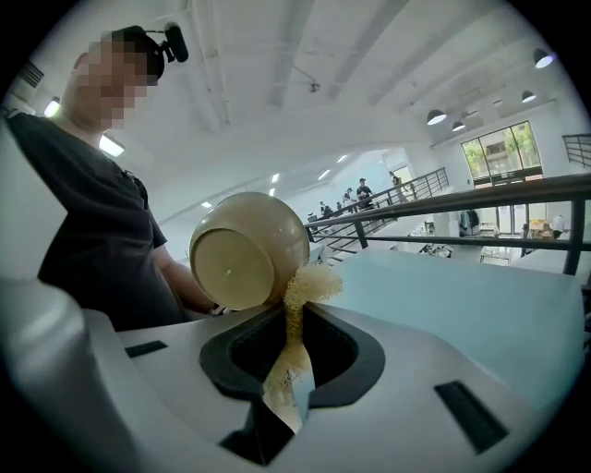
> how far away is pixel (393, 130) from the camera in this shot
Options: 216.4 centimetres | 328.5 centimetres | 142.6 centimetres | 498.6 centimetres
328.5 centimetres
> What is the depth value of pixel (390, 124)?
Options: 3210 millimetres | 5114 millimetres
3210 millimetres
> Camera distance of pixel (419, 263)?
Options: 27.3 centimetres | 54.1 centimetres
54.1 centimetres
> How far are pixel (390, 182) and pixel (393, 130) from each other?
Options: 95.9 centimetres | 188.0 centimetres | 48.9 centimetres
188.0 centimetres
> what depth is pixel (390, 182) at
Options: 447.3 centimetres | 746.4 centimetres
447.3 centimetres
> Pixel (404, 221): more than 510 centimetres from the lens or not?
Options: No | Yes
No
